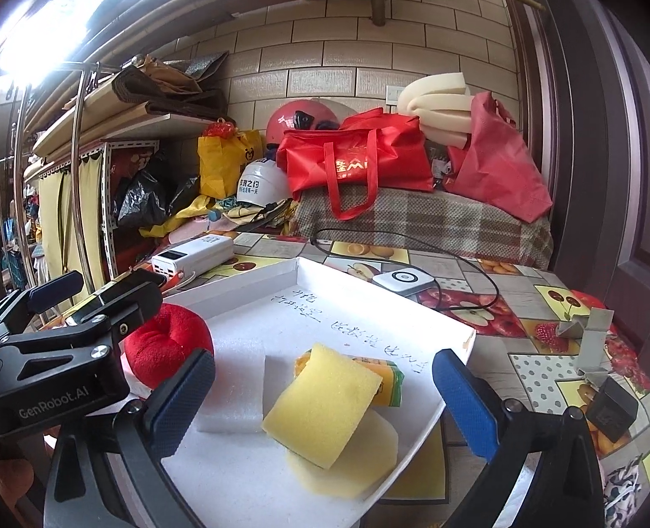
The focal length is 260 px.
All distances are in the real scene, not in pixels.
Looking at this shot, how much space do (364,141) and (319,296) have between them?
44.2cm

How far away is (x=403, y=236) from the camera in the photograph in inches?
25.14

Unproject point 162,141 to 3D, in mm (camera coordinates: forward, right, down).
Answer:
(904, -722, -560)

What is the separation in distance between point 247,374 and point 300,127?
2.306 feet

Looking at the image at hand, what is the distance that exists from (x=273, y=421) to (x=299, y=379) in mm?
25

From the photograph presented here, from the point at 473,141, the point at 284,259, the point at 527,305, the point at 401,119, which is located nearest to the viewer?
the point at 527,305

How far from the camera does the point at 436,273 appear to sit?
1.425 feet

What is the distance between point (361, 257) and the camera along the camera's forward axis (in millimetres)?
487

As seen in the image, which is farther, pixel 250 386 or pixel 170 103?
pixel 170 103

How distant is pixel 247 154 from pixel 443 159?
0.640 m

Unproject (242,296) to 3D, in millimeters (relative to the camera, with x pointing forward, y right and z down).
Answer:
(297, -98, 38)

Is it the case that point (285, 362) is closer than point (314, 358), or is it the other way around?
point (314, 358)

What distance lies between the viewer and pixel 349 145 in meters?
0.609

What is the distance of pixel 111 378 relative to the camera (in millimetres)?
60

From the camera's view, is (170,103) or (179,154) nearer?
(170,103)

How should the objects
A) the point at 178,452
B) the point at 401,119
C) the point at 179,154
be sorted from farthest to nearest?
the point at 179,154
the point at 401,119
the point at 178,452

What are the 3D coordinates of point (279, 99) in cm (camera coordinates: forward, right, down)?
(88.2, -18.2, -66.1)

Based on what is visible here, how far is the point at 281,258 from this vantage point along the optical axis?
0.473 m

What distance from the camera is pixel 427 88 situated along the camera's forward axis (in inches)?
21.83

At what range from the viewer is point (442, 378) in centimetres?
9.6

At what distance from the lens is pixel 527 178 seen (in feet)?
1.546

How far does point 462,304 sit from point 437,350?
14.3 centimetres

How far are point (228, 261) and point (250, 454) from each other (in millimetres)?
371
